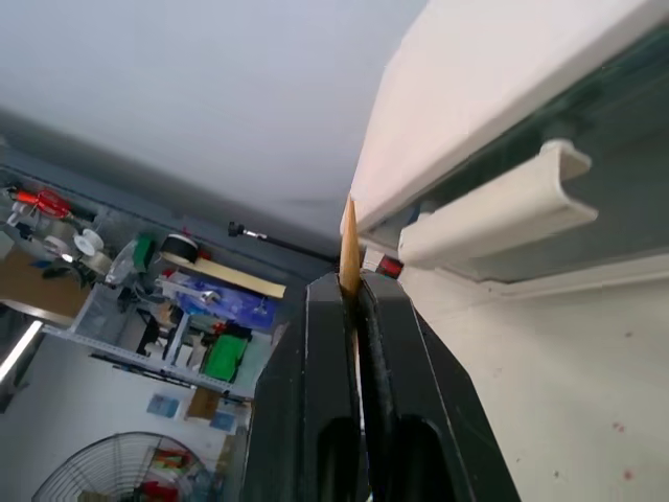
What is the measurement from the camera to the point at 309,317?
0.241 feet

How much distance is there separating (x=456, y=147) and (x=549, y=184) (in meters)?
0.055

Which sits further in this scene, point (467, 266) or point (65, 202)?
point (65, 202)

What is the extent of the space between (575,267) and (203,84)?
0.782 m

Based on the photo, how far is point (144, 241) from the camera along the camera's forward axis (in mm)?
1164

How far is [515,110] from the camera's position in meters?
0.165

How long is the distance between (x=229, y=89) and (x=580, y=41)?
804mm

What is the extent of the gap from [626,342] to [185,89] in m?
0.867

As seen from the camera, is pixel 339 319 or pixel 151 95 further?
pixel 151 95

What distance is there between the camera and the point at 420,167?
0.763 ft

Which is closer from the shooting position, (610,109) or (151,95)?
(610,109)

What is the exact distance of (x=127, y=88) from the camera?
0.892 metres

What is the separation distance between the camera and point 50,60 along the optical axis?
868mm

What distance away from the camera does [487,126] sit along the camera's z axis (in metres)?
0.180

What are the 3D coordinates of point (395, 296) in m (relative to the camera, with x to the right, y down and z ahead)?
(0.013, 0.009, 0.079)

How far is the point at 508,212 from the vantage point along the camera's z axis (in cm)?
18.0

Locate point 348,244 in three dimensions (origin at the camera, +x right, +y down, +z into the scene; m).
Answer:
(0.005, -0.001, 0.092)
